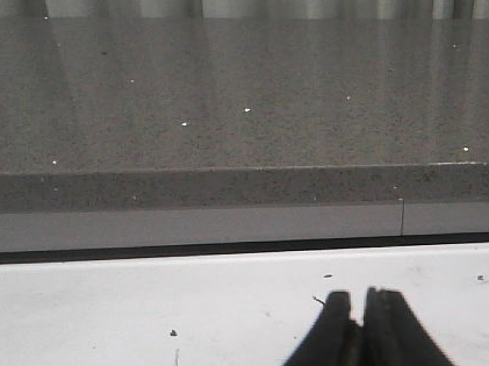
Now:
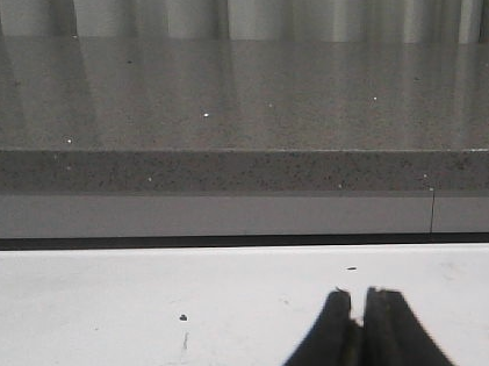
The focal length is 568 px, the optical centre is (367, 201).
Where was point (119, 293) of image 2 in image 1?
[112, 309]
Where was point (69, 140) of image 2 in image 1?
[54, 160]
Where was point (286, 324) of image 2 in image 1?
[268, 337]
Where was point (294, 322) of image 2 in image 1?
[275, 335]
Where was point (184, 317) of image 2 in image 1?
[173, 333]
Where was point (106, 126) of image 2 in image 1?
[88, 141]
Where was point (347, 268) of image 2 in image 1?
[324, 276]
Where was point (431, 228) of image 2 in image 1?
[401, 231]
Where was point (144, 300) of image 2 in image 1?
[136, 316]
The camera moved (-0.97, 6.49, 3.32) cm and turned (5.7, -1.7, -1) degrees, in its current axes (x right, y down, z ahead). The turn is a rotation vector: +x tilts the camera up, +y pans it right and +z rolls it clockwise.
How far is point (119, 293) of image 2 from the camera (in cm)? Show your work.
Match in image 1: (112, 309)
Lens distortion: small
With the camera's turn undone = (112, 309) rotated by (-5.7, 1.7, 1) degrees = (124, 363)
Shift in y = 363 - 293 = 70 px
Pixels from centre = 363 - 201 = 162 px
Depth = (focal length * move down - pixels from centre * move ahead) / shift = (568 * 6.49 - 162 * 3.32) / 70 = (3686.32 - 537.84) / 70 = 3148.48 / 70 = 45.0 cm
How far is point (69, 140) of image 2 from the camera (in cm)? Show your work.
Match in image 1: (54, 160)
Lens distortion: small
With the camera's turn undone = (54, 160) rotated by (-5.7, 1.7, 1) degrees = (77, 212)
Shift in y = 212 - 140 = 72 px
Pixels from centre = 212 - 201 = 11 px
Depth = (focal length * move down - pixels from centre * move ahead) / shift = (568 * 6.49 - 11 * 3.32) / 72 = (3686.32 - 36.52) / 72 = 3649.8 / 72 = 50.7 cm
